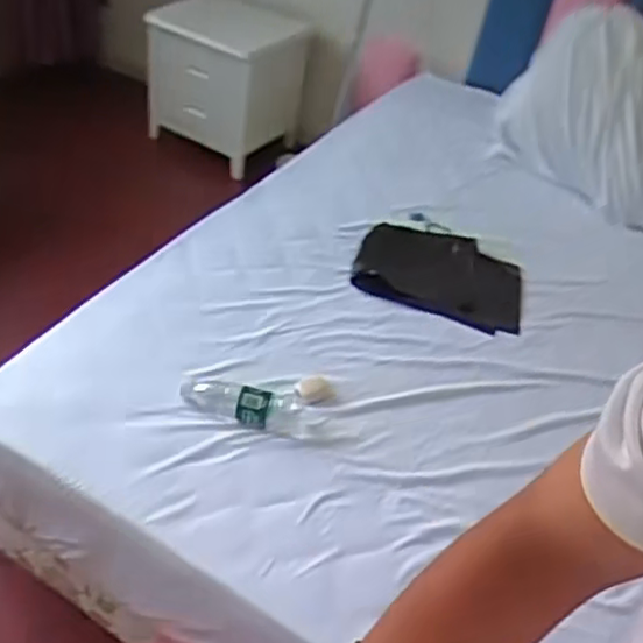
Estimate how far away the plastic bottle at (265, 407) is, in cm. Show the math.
Edges: (182, 398), (333, 394)
True size ≈ 24.7 cm
Size in the image = √((333 − 182)² + (398 − 394)²) = 151 px
Focal length ≈ 760 px
Depth = focal length × true size / size in the image = 760 × 24.7 / 151 = 124.3 cm
